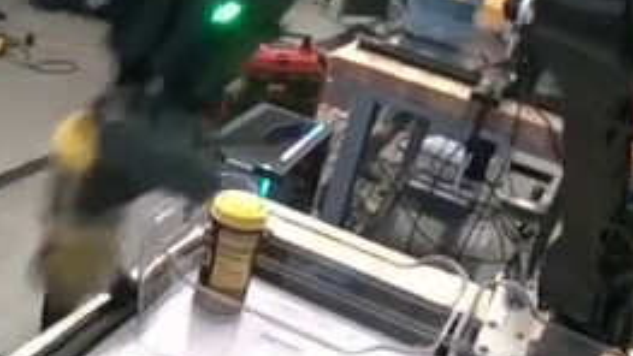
The depth of pixel (456, 285) is 86.0 centimetres.
The estimated depth of pixel (256, 128) from the camera is 218.1 centimetres.
The depth of pixel (225, 263) is 69.0 centimetres.
Pixel (34, 311) appears at a camera distance of 205.6 centimetres.
Between pixel (386, 333) and pixel (107, 186), the one lying at greater depth is pixel (386, 333).
